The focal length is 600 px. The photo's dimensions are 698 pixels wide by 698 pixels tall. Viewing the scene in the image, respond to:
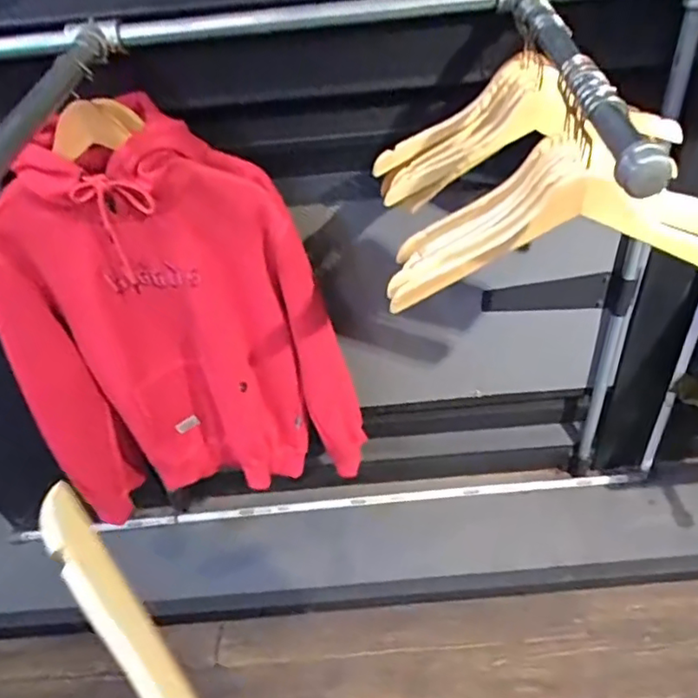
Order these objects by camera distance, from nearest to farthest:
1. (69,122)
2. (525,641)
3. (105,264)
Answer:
(69,122) < (105,264) < (525,641)

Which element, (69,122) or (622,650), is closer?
(69,122)

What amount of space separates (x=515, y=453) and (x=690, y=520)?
0.474 meters

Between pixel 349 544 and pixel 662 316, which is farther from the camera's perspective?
pixel 349 544

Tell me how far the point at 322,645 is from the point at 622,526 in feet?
2.716

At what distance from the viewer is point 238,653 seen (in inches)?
57.99

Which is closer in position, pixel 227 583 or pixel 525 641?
pixel 525 641

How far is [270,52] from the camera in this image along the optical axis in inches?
36.94

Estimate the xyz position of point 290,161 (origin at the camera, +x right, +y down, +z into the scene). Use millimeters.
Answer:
(-107, -350, 1150)

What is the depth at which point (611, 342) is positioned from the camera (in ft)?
4.339

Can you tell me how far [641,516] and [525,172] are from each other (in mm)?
1176

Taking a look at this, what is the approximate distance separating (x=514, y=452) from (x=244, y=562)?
0.786 meters

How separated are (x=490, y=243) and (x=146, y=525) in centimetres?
134.3

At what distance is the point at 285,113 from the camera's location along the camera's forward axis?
104.8 centimetres

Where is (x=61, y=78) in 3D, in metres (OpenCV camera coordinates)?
(-0.369, -0.348, 0.815)

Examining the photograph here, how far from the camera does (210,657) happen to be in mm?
1461

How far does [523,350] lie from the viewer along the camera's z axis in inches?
53.26

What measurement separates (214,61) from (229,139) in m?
0.162

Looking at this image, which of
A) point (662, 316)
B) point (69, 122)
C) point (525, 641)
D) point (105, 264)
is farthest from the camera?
point (525, 641)

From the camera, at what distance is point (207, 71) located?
966 mm

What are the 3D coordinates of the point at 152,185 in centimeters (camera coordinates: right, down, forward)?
(-27.8, -23.2, 88.2)

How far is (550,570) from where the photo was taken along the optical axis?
1455mm

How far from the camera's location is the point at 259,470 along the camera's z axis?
1259mm
